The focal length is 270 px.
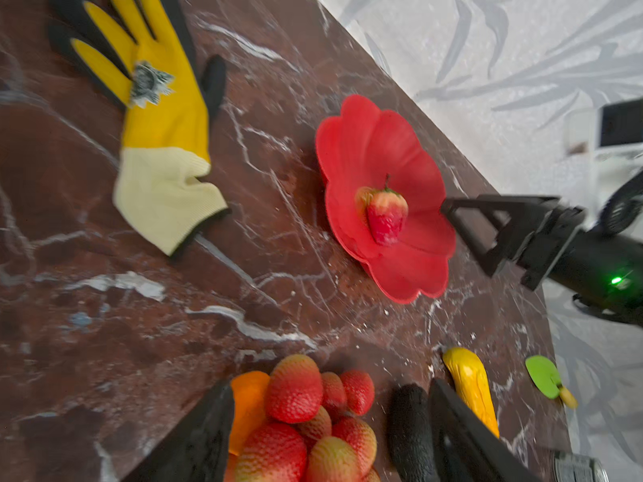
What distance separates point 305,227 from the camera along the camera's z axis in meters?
0.30

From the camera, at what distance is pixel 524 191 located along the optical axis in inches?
28.85

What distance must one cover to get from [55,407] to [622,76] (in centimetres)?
84.6

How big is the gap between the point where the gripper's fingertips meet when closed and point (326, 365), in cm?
19.5

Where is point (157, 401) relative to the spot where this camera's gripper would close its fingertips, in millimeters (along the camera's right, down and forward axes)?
(-116, 54, 97)

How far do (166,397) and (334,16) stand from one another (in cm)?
56.9

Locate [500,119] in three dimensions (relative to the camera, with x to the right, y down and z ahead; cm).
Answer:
(39.1, -24.9, 57.6)

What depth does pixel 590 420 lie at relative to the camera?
609mm

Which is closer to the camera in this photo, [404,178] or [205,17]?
[205,17]

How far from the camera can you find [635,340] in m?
0.60

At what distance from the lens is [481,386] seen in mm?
357

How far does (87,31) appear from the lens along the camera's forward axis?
0.689 feet

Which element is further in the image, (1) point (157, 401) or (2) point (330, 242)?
(2) point (330, 242)

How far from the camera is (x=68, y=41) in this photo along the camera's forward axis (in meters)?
0.20

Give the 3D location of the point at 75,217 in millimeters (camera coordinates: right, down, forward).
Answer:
(-169, -15, 191)

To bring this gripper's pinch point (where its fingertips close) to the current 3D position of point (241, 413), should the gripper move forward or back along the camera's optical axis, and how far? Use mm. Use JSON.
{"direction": "forward", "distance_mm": 85}

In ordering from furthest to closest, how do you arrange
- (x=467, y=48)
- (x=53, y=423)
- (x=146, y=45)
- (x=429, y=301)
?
(x=467, y=48), (x=429, y=301), (x=146, y=45), (x=53, y=423)

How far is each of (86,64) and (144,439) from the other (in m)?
0.25

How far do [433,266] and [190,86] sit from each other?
33.4cm

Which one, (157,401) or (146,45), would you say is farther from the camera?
(146,45)

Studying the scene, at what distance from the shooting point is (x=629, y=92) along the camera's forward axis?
1.598ft

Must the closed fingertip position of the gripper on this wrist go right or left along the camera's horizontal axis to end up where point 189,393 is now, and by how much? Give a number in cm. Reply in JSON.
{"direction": "left", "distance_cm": 9.9}

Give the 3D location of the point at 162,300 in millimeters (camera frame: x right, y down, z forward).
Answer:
(-119, 42, 208)

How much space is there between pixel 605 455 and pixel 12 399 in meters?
0.96

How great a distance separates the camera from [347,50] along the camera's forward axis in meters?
0.45

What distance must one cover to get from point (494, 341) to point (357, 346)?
349mm

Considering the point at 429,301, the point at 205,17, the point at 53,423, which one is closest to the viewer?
the point at 53,423
